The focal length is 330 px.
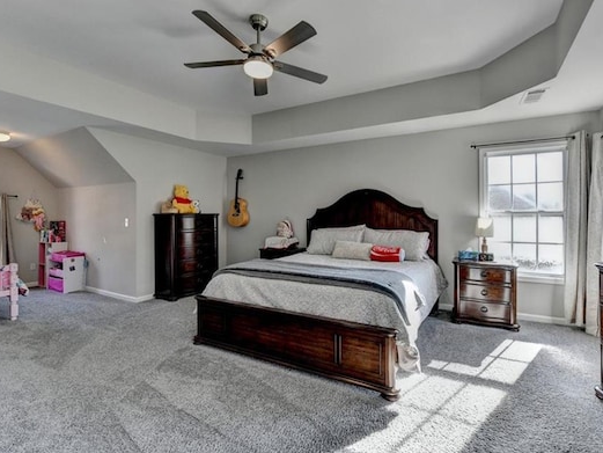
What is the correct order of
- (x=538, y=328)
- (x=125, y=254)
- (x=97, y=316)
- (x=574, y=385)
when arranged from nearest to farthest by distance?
(x=574, y=385), (x=538, y=328), (x=97, y=316), (x=125, y=254)

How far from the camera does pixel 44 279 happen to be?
20.9 feet

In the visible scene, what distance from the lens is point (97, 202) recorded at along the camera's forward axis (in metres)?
5.71

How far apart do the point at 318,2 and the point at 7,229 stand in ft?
21.4

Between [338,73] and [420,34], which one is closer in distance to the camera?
[420,34]

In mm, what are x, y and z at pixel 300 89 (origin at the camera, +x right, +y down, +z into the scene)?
(1, -1696, 4035)

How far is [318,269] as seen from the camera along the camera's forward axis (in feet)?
10.5

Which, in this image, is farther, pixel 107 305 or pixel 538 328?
pixel 107 305

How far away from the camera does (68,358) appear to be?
3.16 meters

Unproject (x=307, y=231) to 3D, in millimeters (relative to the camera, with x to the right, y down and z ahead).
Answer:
(115, 70, 5266)

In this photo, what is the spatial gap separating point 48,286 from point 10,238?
105 cm

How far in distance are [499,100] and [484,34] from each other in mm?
732

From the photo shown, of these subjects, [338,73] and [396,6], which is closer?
[396,6]

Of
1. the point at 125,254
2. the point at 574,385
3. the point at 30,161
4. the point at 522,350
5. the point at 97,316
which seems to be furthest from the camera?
the point at 30,161

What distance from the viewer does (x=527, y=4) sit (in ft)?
7.40

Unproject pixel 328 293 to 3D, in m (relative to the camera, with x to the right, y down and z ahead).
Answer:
(0.22, 0.53, 2.60)

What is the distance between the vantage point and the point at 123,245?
529 cm

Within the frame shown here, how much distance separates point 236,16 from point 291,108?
85.0 inches

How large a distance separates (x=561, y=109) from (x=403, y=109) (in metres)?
1.70

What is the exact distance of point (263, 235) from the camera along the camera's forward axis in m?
5.89

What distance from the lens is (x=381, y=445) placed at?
1.83 metres

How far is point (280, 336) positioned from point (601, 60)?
329 cm

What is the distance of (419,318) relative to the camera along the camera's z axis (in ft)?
9.05
